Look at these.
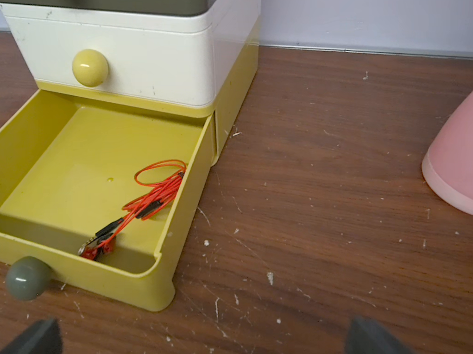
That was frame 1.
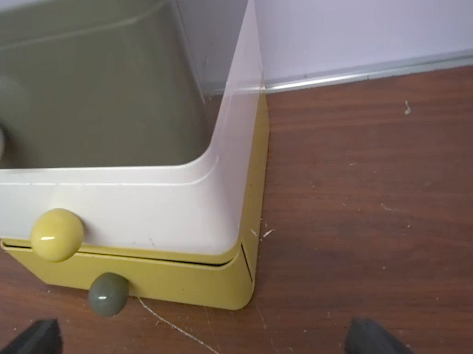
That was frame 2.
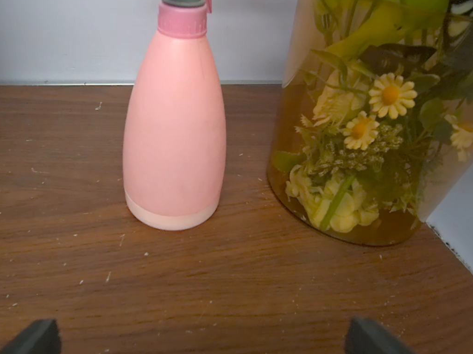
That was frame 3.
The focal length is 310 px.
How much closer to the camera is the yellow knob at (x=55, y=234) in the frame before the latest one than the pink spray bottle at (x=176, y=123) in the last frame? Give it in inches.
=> 1.1 in
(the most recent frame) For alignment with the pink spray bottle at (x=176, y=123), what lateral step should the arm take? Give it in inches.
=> left: 0.5 in
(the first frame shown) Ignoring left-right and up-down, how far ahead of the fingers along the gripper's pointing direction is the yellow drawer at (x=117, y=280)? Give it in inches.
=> 3.5 in
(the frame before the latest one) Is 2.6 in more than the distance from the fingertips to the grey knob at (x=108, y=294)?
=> no
